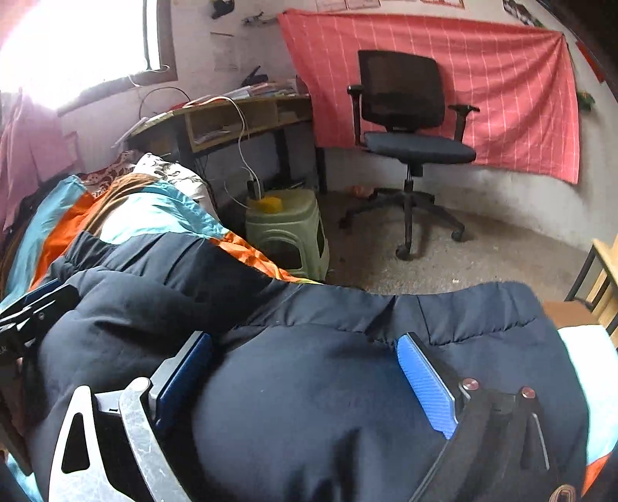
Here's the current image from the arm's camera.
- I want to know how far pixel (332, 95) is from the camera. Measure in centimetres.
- 112.7 cm
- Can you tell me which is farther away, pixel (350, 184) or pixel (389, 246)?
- pixel (350, 184)
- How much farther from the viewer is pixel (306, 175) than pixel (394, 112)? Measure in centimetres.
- 69.8 cm
